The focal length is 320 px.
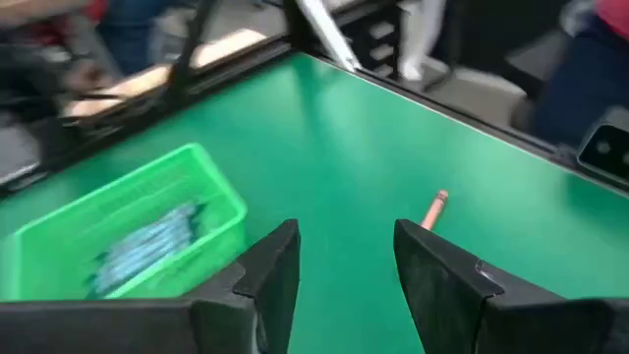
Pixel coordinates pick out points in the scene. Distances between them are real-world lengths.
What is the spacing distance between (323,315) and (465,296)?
16.8cm

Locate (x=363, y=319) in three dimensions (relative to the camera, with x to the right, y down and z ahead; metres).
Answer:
(0.031, 0.092, 0.211)

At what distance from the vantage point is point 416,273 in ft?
0.28

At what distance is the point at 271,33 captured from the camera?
0.50 meters

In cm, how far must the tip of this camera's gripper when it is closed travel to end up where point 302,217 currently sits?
16.8

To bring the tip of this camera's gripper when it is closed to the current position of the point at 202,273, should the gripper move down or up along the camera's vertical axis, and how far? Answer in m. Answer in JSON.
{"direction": "down", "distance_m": 0.051}

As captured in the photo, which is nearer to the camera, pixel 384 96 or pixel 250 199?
pixel 250 199

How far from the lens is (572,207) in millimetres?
256

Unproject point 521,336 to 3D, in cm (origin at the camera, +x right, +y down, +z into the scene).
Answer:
(3.1, 2.4, 4.8)

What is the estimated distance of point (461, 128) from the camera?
337 mm

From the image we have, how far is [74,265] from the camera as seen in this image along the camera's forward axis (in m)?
0.25

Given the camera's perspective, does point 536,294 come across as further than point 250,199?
No

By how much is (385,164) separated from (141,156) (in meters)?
0.27

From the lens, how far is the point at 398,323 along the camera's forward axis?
0.21 meters

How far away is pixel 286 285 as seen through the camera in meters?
0.08

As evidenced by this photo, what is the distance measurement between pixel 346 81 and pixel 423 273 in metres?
0.38

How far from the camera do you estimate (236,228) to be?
0.777ft

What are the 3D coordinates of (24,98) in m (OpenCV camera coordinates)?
(-0.323, -0.089, 0.348)

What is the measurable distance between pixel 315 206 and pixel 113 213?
0.18 metres

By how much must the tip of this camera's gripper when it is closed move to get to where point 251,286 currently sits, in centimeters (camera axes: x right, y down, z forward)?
(-2.3, 0.2, -4.7)

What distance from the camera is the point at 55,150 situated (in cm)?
36.0

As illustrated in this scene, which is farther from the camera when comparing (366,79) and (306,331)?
(366,79)

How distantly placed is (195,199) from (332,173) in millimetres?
133

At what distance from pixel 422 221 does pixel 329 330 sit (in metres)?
0.11

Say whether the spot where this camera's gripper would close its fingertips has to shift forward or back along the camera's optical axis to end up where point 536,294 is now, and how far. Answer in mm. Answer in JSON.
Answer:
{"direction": "back", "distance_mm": 51}

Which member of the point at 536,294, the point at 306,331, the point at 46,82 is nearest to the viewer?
the point at 536,294

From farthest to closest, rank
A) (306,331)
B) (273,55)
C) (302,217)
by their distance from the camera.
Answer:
(273,55) > (302,217) > (306,331)
